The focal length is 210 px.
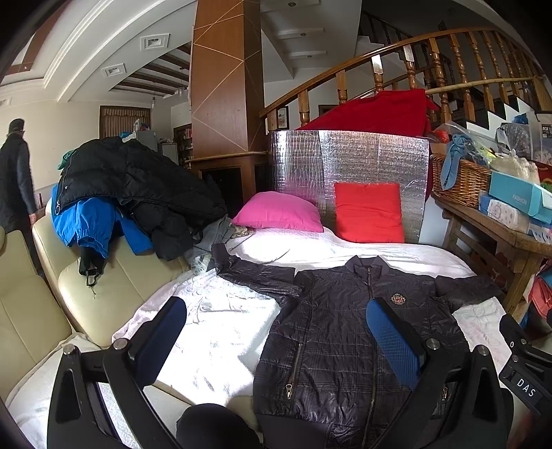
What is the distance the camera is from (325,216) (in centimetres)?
138.9

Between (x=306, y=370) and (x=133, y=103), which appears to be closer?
(x=306, y=370)

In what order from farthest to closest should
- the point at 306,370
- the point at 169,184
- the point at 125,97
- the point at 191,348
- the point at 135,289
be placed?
the point at 125,97 > the point at 169,184 > the point at 135,289 > the point at 191,348 > the point at 306,370

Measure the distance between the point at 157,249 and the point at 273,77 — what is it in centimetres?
493.1

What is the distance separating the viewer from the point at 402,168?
3.711 ft

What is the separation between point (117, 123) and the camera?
3232mm

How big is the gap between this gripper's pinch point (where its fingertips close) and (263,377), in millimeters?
354

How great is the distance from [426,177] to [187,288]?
1.482 m

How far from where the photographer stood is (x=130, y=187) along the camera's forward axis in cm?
60.8

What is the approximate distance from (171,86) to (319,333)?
548.4 cm

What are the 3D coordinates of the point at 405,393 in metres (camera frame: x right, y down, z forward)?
(0.278, 0.330, 0.290)

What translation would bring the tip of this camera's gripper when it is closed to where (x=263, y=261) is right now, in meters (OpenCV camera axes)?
(-0.050, 0.072, 0.812)

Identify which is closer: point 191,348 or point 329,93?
point 191,348

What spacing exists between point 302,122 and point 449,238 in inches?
53.25

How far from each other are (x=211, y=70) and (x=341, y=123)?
0.921m

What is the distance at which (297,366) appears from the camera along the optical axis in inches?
15.38

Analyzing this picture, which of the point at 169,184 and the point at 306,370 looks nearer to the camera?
the point at 306,370

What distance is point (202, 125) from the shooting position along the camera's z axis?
1171 millimetres

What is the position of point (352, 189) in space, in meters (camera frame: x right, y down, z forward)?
(0.485, -0.299, 1.236)

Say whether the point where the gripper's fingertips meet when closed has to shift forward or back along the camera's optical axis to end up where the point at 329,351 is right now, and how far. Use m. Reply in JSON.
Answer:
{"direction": "forward", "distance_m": 0.295}

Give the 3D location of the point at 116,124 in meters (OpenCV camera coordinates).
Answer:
(-3.503, -2.513, 3.215)

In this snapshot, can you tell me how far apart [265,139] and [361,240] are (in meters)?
0.940

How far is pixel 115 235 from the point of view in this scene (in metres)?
0.626

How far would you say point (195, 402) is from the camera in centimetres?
34.5

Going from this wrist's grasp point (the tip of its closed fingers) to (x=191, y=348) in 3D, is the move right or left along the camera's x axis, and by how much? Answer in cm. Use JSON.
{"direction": "left", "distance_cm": 22.5}

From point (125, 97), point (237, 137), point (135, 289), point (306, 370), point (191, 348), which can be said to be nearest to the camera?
point (306, 370)

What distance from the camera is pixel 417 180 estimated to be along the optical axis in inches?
43.90
